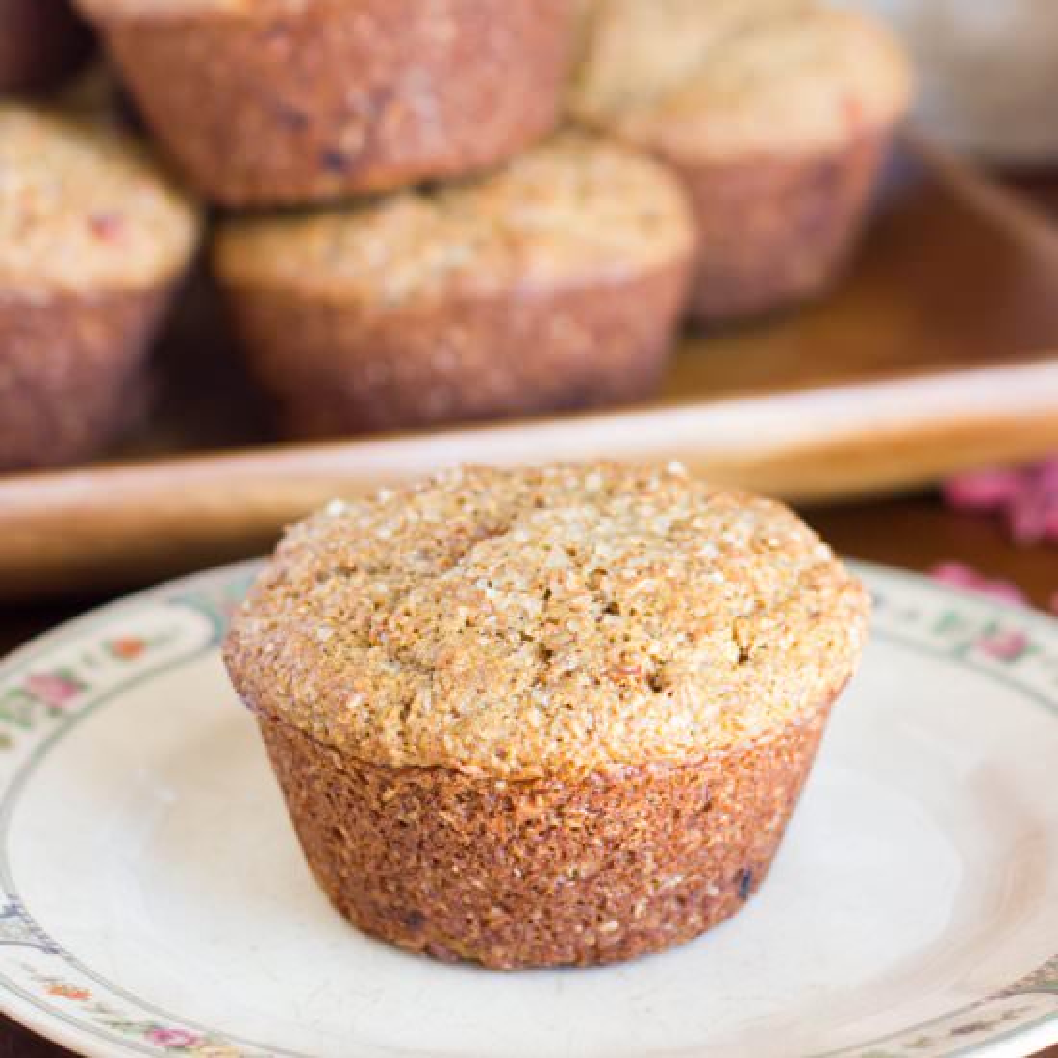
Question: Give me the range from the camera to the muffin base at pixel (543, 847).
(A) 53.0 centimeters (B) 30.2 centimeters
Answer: (B)

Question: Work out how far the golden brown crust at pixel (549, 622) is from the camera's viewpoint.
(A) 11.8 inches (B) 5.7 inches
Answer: (A)

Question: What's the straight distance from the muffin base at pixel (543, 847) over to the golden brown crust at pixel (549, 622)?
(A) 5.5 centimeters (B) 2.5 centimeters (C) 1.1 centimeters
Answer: (B)

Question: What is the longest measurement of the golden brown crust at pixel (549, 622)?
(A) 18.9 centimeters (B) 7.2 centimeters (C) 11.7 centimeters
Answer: (B)

